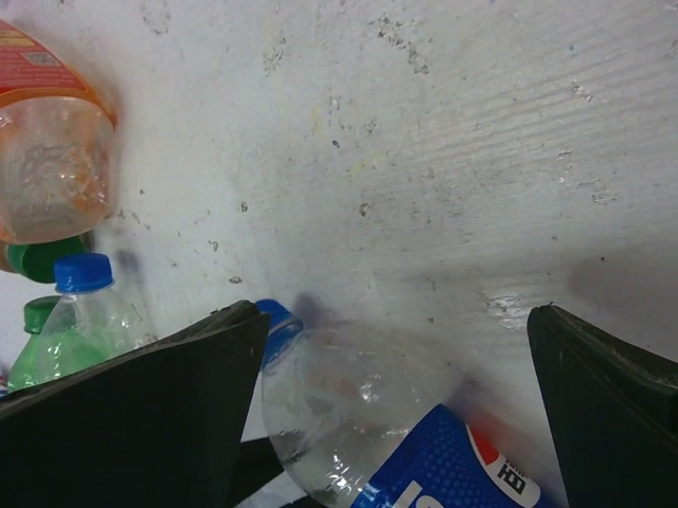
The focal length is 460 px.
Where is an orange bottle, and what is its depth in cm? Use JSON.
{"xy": [36, 116], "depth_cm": 24.0}
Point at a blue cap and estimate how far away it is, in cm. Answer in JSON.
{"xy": [83, 270], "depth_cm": 28.3}
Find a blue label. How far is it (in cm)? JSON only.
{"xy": [444, 471], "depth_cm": 16.8}
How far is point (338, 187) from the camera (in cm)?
20.6
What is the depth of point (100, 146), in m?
0.28
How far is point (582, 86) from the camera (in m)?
0.14
